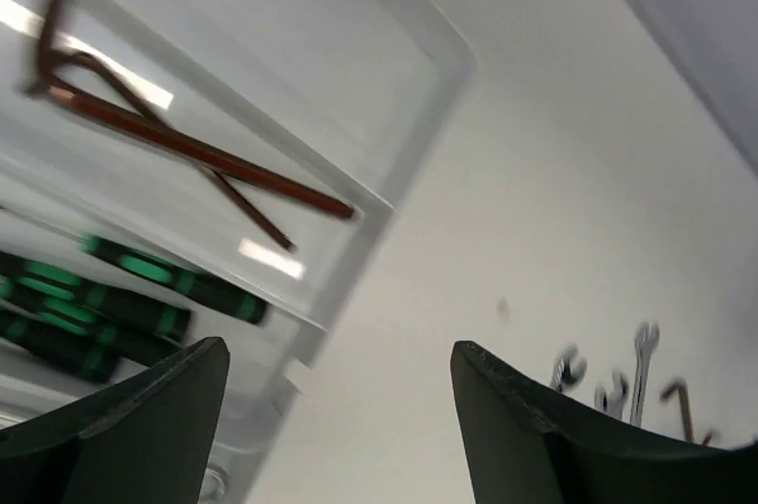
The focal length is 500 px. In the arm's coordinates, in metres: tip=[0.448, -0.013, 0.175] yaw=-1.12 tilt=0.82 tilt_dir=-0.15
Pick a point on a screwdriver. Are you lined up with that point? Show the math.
Screwdriver: pixel (66, 351)
Spot straight below the gripper: (213, 272)
Offset right in the picture ≈ -0.073 m
Offset up in the picture ≈ -0.030 m
Picture right, in the arm's axes = (cos(yaw), sin(yaw)) = (cos(-1.12), sin(-1.12)) = (0.436, -0.900)
Picture up, in the arm's axes = (-sin(yaw), cos(yaw)) = (0.900, 0.436)
Move = offset right * picture right + offset up * picture up = -0.073 * (0.436, -0.900) + (-0.030) * (0.900, 0.436) = (-0.059, 0.053) m
New position = tip + move = (0.448, -0.013) + (-0.059, 0.053) = (0.389, 0.040) m
Length of the move = sqrt((-0.059)^2 + 0.053^2) = 0.079 m
Lined up (within 0.02 m)? 0.079 >= 0.02, so no
